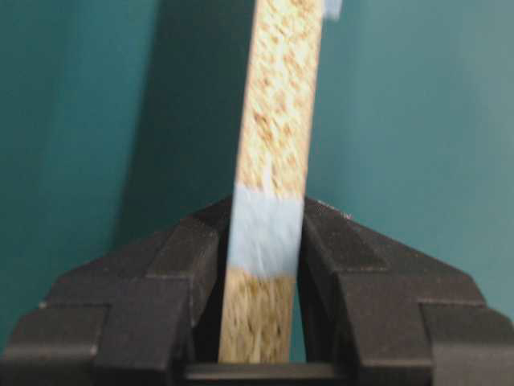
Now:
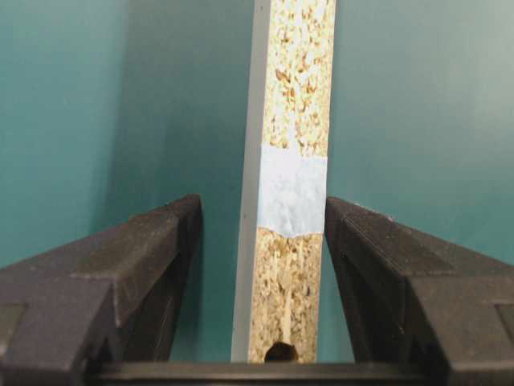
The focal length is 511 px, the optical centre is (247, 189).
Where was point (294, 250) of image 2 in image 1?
moved
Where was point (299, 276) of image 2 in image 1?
moved
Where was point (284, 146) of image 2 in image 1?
moved
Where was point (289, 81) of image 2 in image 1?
moved
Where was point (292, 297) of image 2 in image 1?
moved
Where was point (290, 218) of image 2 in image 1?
moved
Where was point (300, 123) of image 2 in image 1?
moved
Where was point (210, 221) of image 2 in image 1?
out of view
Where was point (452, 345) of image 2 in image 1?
on the gripper
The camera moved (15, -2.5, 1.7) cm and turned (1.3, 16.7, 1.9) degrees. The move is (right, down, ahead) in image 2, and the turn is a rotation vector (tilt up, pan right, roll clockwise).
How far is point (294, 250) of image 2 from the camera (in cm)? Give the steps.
In image 1: it moved, so can't triangulate
Depth ≈ 7.9 cm
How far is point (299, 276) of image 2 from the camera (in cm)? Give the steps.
In image 1: it moved, so can't triangulate
Depth ≈ 7.9 cm
